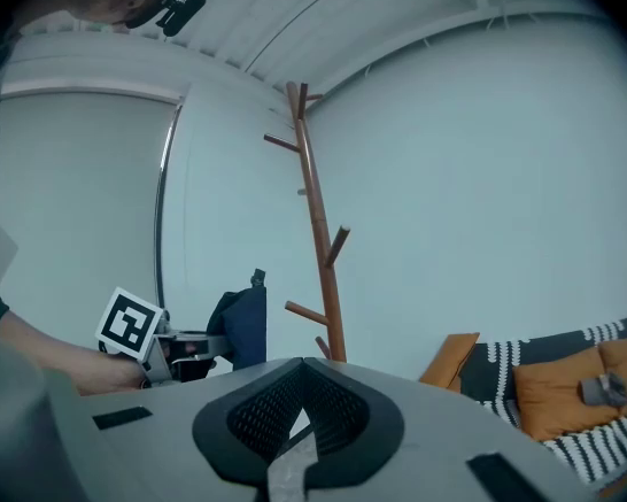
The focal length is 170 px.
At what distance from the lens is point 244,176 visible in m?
0.882

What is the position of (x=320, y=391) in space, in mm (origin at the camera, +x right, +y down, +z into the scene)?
(5, 76, 77)

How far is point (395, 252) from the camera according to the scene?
889mm

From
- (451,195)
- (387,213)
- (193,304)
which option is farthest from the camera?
(387,213)

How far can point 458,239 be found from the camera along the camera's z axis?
0.689m

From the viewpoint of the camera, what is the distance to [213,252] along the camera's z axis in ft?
2.297

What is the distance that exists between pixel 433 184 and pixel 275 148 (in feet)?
3.188

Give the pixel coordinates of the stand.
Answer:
[315,228]

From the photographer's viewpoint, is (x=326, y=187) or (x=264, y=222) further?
(x=326, y=187)

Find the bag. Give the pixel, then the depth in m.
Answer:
(239, 324), 0.206 m

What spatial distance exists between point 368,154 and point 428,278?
0.802m

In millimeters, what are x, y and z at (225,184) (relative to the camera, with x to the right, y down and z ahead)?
(-434, -341, 798)

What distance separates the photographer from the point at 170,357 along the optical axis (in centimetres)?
15.1

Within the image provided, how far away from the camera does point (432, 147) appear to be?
76.0cm

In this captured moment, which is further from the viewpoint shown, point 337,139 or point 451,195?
point 337,139

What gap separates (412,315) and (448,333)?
0.204 meters

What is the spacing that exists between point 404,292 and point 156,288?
1188 millimetres

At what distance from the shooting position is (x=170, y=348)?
0.502 feet

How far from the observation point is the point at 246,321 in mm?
210
